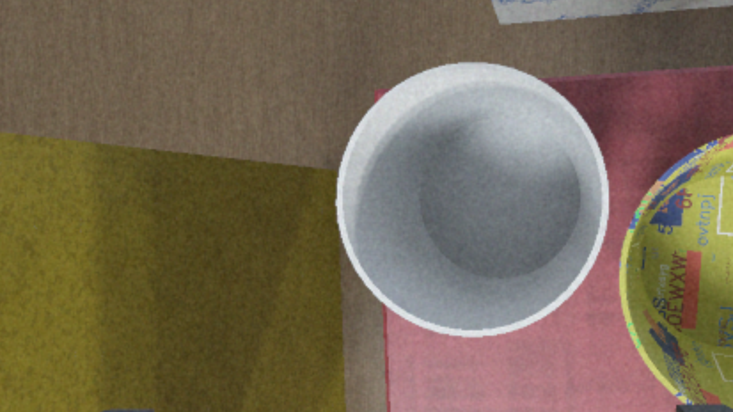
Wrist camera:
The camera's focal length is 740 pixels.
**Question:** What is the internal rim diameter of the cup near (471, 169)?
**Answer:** 6.5 cm

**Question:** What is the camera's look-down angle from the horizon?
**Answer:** 75 degrees

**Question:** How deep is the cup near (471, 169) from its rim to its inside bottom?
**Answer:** 9.1 cm

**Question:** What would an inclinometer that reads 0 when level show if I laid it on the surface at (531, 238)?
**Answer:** 0 degrees

